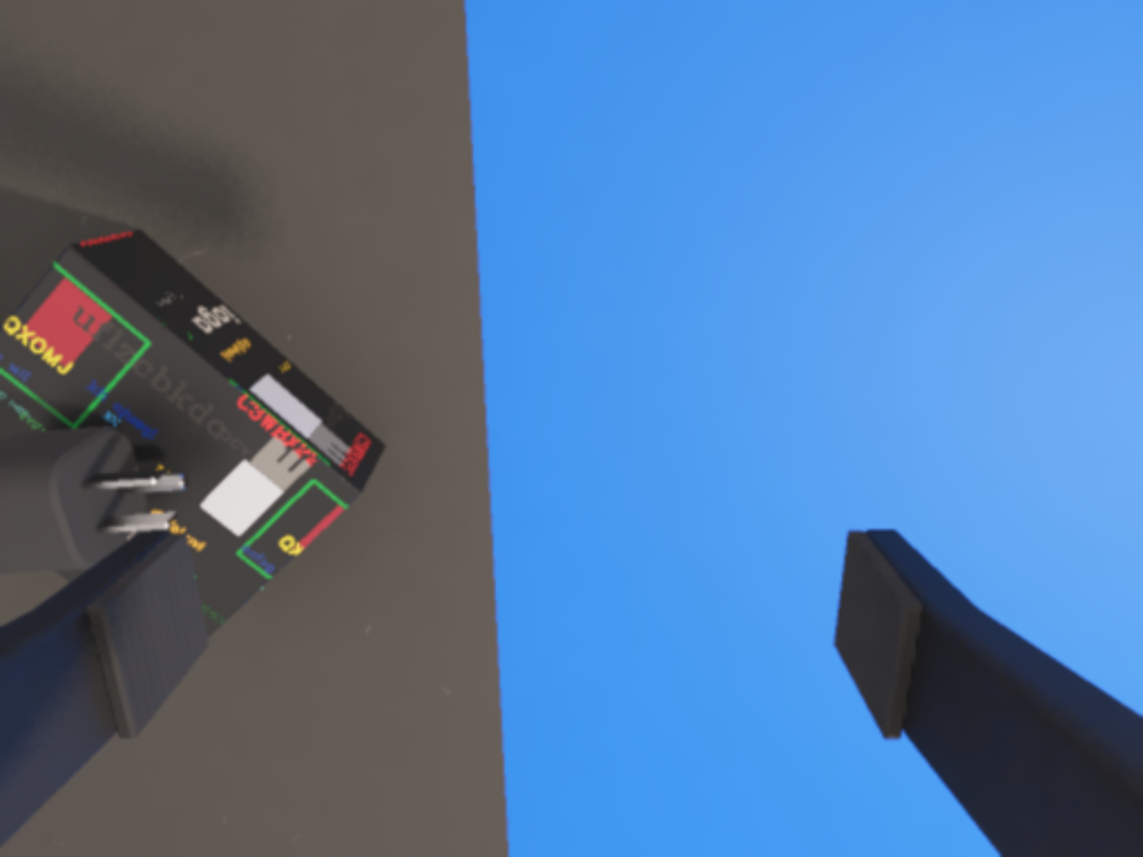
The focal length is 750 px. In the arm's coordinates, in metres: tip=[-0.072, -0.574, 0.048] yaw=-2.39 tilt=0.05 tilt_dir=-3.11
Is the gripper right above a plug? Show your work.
Plug: at (72, 498)
Spot straight below the gripper: (533, 352)
Gap right in the picture ~ -0.115 m
Gap up in the picture ~ -0.017 m
Picture right, in the arm's axes = (cos(yaw), sin(yaw)) = (cos(-2.39), sin(-2.39)) = (-0.731, -0.683)
Picture up, in the arm's axes = (-sin(yaw), cos(yaw)) = (0.683, -0.731)
Move = gap right * picture right + gap up * picture up = -0.115 * (-0.731, -0.683) + (-0.017) * (0.683, -0.731) = (0.072, 0.091) m
New position = tip + move = (-0.072, -0.574) + (0.072, 0.091) = (0.000, -0.483) m
Length of the move = sqrt(0.072**2 + 0.091**2) = 0.116 m
Lined up (within 0.02 m)? 0.116 >= 0.02, so no
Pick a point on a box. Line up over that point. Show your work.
Box: at (186, 409)
Spot straight below the gripper: (533, 352)
Gap right in the picture ~ -0.097 m
Gap up in the picture ~ -0.005 m
Picture right, in the arm's axes = (cos(yaw), sin(yaw)) = (cos(-2.39), sin(-2.39)) = (-0.731, -0.683)
Picture up, in the arm's axes = (-sin(yaw), cos(yaw)) = (0.683, -0.731)
Move = gap right * picture right + gap up * picture up = -0.097 * (-0.731, -0.683) + (-0.005) * (0.683, -0.731) = (0.067, 0.070) m
New position = tip + move = (-0.072, -0.574) + (0.067, 0.070) = (-0.005, -0.504) m
Length of the move = sqrt(0.067**2 + 0.070**2) = 0.097 m
Lined up before the move (within 0.02 m)? 0.097 >= 0.02, so no
